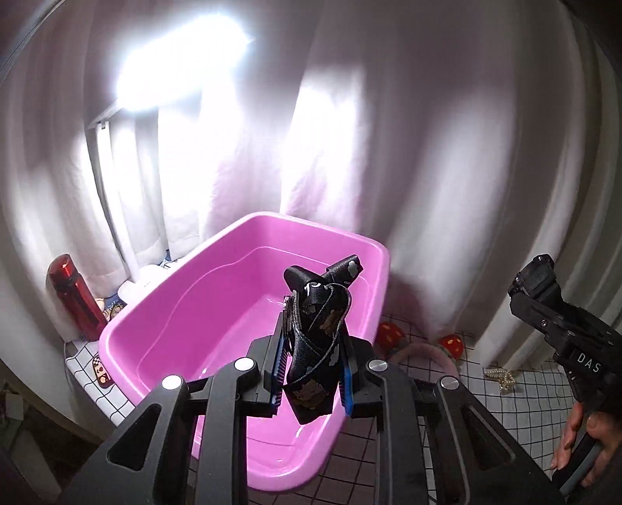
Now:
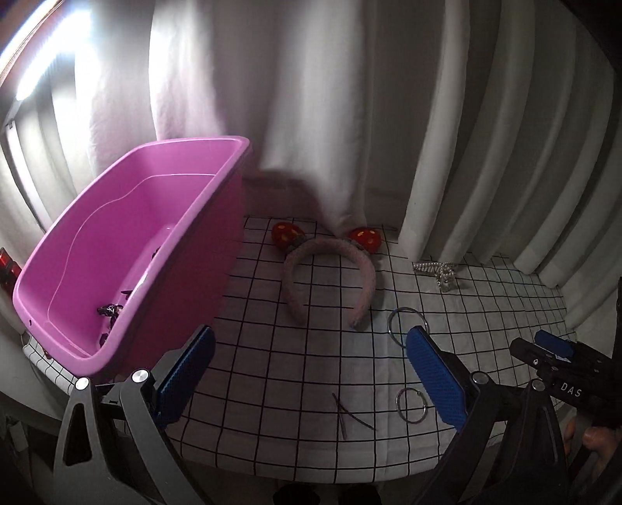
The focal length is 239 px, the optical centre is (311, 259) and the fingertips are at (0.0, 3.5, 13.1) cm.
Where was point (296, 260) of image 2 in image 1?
[397, 360]
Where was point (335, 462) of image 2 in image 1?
out of view
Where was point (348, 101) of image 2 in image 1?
[479, 237]
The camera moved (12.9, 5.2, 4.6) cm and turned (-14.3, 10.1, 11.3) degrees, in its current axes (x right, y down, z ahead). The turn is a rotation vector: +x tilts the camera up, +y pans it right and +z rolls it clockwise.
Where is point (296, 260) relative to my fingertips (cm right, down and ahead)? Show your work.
Same point in image 1: (397, 360)
Lens distortion: too large to triangulate
Depth ≈ 38.3 cm
Right of the camera ≈ -2.5 cm
Down from the camera ≈ 0.0 cm
From the fingertips = (right, down, depth) - fingertips = (-2.5, 0.0, 38.3) - (0.0, 3.5, 13.1) = (-2.5, -3.5, 25.2) cm
Would the fingertips close on that exact spot? no
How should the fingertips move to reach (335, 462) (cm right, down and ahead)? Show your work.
Same point in image 1: out of view, so can't triangulate
Depth ≈ 20.6 cm
Right of the camera ≈ 2.8 cm
Down from the camera ≈ 23.9 cm
From the fingertips = (right, down, depth) - fingertips = (2.8, 23.9, 20.6) - (0.0, 3.5, 13.1) = (2.8, 20.4, 7.5) cm
Would the fingertips close on that exact spot? no
